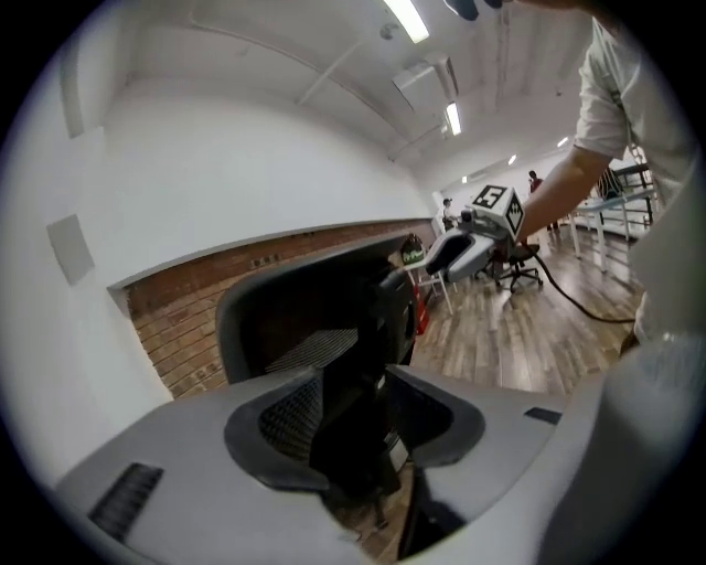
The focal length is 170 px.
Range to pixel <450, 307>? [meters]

2.29 m

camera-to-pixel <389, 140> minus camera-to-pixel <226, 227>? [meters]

2.09 m

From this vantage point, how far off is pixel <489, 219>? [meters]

0.23 m

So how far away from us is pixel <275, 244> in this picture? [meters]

1.10 m

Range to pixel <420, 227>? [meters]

3.73 m

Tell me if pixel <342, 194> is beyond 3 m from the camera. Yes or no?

no

